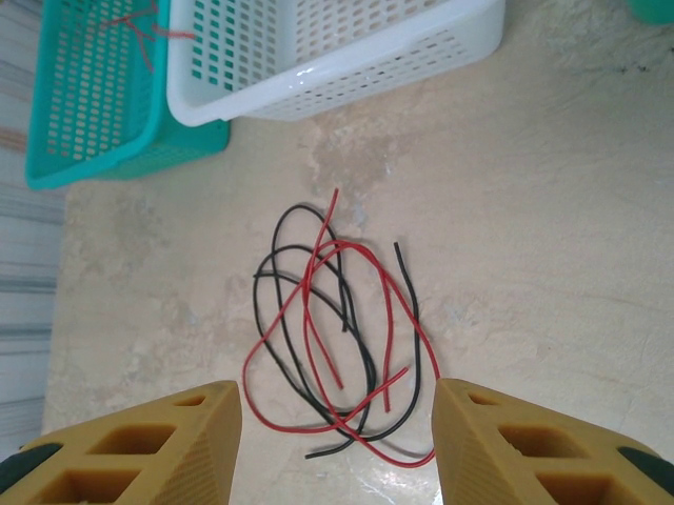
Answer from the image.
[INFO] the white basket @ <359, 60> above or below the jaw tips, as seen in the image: above
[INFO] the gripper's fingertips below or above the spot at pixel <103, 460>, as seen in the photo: above
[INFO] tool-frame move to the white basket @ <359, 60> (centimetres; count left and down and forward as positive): -1.1, -6.4, 17.7
